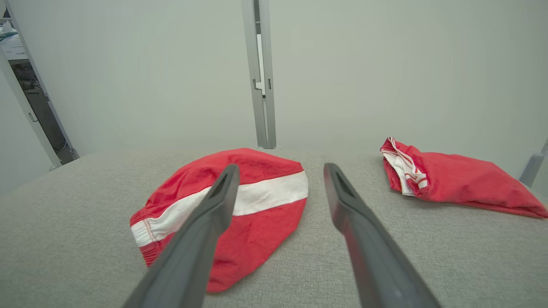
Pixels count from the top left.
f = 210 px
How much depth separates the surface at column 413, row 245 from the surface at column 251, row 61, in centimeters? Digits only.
48.3
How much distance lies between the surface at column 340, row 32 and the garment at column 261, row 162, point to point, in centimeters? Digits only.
57.3
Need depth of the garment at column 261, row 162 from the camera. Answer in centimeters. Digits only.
28.4
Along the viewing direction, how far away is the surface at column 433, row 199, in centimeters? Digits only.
28.8
